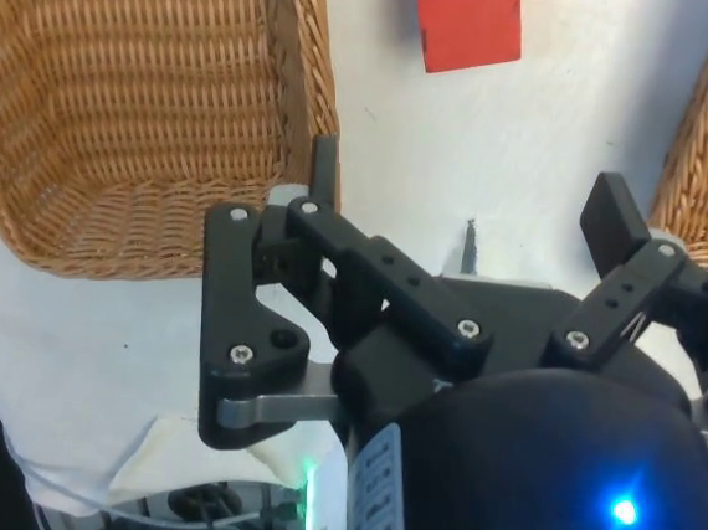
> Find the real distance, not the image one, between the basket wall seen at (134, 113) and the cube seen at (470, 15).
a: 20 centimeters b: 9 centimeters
a: 20 centimeters
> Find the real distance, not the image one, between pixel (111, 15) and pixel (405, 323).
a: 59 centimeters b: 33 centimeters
b: 33 centimeters
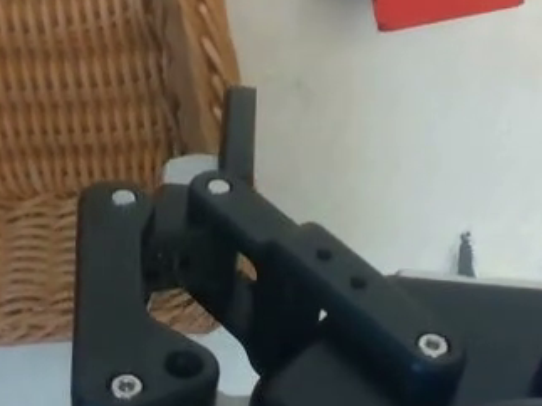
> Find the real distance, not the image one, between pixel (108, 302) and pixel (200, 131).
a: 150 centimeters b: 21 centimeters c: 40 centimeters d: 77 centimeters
b: 21 centimeters
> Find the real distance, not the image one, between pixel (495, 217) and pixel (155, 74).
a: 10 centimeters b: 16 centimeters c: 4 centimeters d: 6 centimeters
b: 16 centimeters
